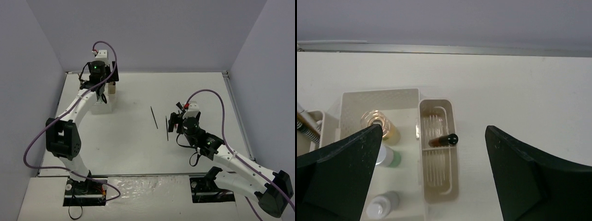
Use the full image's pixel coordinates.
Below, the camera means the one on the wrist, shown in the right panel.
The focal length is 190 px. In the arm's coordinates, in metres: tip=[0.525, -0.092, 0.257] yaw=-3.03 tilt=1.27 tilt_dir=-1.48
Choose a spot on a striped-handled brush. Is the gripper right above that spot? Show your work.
Striped-handled brush: pixel (306, 131)
Spot straight below the gripper: (431, 149)
Error right in the picture ≈ -0.164 m
Error up in the picture ≈ 0.024 m
Picture right, in the arm's axes = (cos(yaw), sin(yaw)) = (cos(-3.03), sin(-3.03)) = (-0.994, -0.111)
Picture up, in the arm's axes = (-sin(yaw), cos(yaw)) = (0.111, -0.994)
Move = error right × picture right + error up × picture up = -0.164 × (-0.994, -0.111) + 0.024 × (0.111, -0.994) = (0.166, -0.006) m
Target = tip + move = (0.525, -0.092) + (0.166, -0.006) = (0.691, -0.098) m
Distance to move = √(0.166² + (-0.006)²) = 0.166 m
Lined up (within 0.02 m)? 0.166 ≥ 0.02, so no
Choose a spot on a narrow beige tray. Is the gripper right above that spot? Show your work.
Narrow beige tray: pixel (438, 182)
Spot straight below the gripper: (431, 149)
Error right in the picture ≈ 0.011 m
Error up in the picture ≈ -0.037 m
Picture right, in the arm's axes = (cos(yaw), sin(yaw)) = (cos(-3.03), sin(-3.03)) = (-0.994, -0.111)
Picture up, in the arm's axes = (-sin(yaw), cos(yaw)) = (0.111, -0.994)
Move = error right × picture right + error up × picture up = 0.011 × (-0.994, -0.111) + (-0.037) × (0.111, -0.994) = (-0.015, 0.036) m
Target = tip + move = (0.525, -0.092) + (-0.015, 0.036) = (0.510, -0.056) m
Distance to move = √((-0.015)² + 0.036²) = 0.039 m
Lined up (within 0.02 m)? 0.039 ≥ 0.02, so no
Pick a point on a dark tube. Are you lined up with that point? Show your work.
Dark tube: pixel (443, 140)
Spot straight below the gripper: (431, 149)
Error right in the picture ≈ 0.015 m
Error up in the picture ≈ 0.010 m
Picture right, in the arm's axes = (cos(yaw), sin(yaw)) = (cos(-3.03), sin(-3.03)) = (-0.994, -0.111)
Picture up, in the arm's axes = (-sin(yaw), cos(yaw)) = (0.111, -0.994)
Move = error right × picture right + error up × picture up = 0.015 × (-0.994, -0.111) + 0.010 × (0.111, -0.994) = (-0.014, -0.012) m
Target = tip + move = (0.525, -0.092) + (-0.014, -0.012) = (0.511, -0.104) m
Distance to move = √((-0.014)² + (-0.012)²) = 0.018 m
Lined up (within 0.02 m)? 0.018 < 0.02, so yes
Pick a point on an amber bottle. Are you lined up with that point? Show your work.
Amber bottle: pixel (389, 129)
Spot straight below the gripper: (431, 149)
Error right in the picture ≈ -0.062 m
Error up in the picture ≈ 0.037 m
Picture right, in the arm's axes = (cos(yaw), sin(yaw)) = (cos(-3.03), sin(-3.03)) = (-0.994, -0.111)
Picture up, in the arm's axes = (-sin(yaw), cos(yaw)) = (0.111, -0.994)
Move = error right × picture right + error up × picture up = -0.062 × (-0.994, -0.111) + 0.037 × (0.111, -0.994) = (0.066, -0.030) m
Target = tip + move = (0.525, -0.092) + (0.066, -0.030) = (0.591, -0.122) m
Distance to move = √(0.066² + (-0.030)²) = 0.072 m
Lined up (within 0.02 m)? 0.072 ≥ 0.02, so no
